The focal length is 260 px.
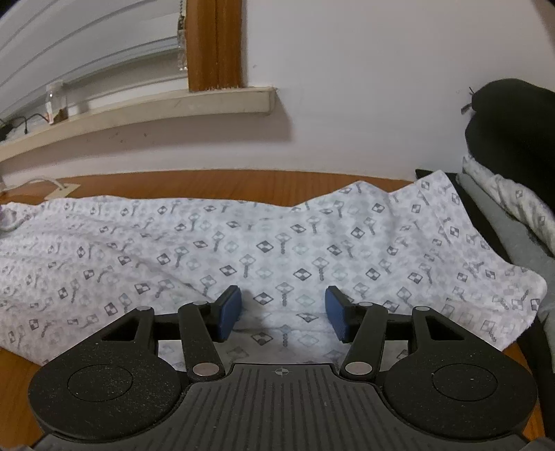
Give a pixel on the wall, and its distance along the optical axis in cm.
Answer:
(347, 86), 27.2 cm

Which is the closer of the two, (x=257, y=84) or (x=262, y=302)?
(x=262, y=302)

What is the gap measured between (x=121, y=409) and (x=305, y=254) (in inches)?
6.48

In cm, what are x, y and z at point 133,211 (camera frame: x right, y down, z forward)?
(-15.5, -1.6, 23.6)

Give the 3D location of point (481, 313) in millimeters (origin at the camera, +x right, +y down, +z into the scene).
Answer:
(137, 60, 131)

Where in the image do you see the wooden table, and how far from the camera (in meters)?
(207,182), 0.312 meters

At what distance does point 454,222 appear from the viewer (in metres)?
0.201

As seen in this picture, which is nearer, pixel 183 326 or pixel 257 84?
pixel 183 326

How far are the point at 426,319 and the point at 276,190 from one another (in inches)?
9.32

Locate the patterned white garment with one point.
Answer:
(263, 243)

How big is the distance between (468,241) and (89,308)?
0.305 m

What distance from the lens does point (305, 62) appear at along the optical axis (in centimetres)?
25.9

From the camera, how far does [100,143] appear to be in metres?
0.329

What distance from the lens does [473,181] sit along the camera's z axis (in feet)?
0.894

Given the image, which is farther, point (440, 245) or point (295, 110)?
point (295, 110)

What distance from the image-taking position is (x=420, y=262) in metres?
0.174

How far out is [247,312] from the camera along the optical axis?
14.8 cm

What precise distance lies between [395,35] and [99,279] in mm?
391

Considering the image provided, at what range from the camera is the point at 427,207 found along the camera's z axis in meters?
0.224

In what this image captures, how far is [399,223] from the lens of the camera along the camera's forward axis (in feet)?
0.713
